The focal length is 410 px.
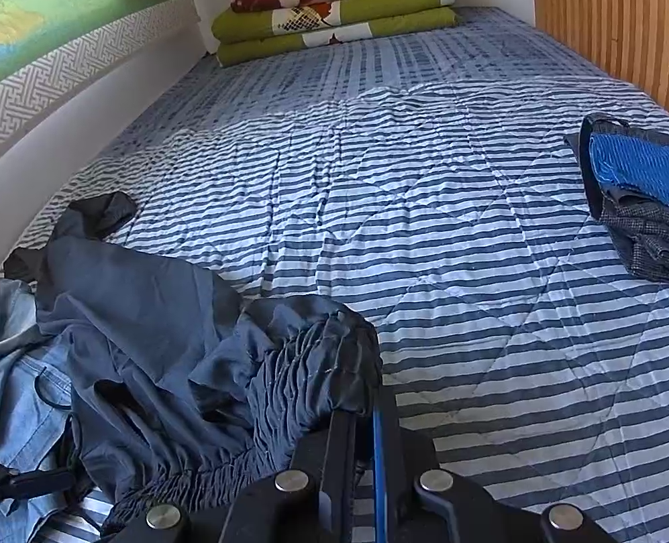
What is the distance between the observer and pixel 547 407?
270 millimetres

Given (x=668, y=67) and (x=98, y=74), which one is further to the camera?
(x=98, y=74)

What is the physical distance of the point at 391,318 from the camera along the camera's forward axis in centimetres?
36.8

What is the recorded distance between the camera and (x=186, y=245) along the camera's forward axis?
0.54m

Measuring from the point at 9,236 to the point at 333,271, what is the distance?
0.80 meters

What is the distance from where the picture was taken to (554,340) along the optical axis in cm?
30.8

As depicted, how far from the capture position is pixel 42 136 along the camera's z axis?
31.24 inches

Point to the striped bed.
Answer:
[496, 364]

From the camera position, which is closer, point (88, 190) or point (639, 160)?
point (639, 160)

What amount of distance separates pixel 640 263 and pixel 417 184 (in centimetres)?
28.7

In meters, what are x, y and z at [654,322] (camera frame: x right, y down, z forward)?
(0.285, 0.043, 0.289)

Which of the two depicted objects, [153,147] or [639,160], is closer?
[639,160]

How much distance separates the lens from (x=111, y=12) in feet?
3.19

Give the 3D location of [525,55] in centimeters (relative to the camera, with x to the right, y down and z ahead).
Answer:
(46.0, -54.0, 84.5)

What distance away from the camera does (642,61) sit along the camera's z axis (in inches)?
23.61

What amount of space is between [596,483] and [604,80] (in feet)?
2.73

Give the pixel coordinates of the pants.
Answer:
(161, 324)

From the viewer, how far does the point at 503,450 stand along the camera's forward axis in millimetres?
258
